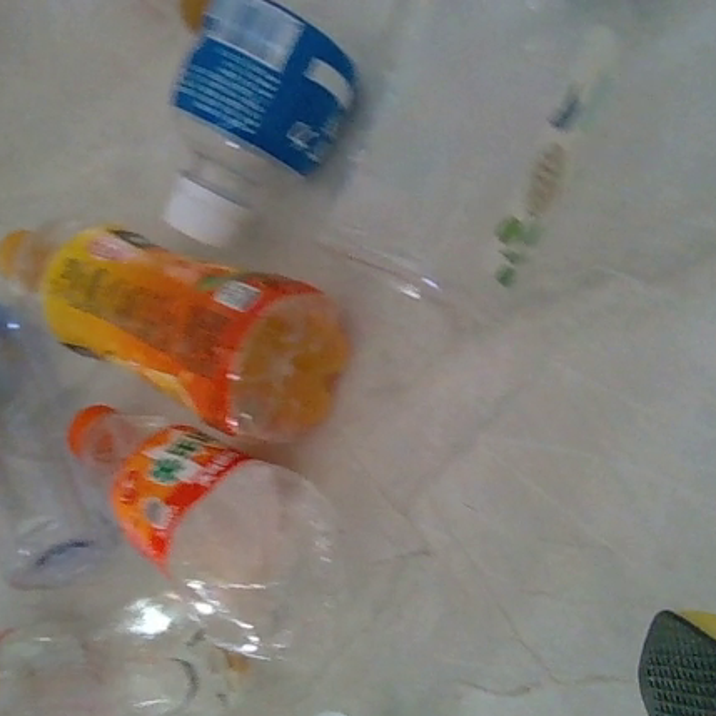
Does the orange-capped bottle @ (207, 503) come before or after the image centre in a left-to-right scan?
before
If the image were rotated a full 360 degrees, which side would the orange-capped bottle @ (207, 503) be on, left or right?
left
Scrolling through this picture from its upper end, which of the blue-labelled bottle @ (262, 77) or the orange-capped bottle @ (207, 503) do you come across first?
the blue-labelled bottle
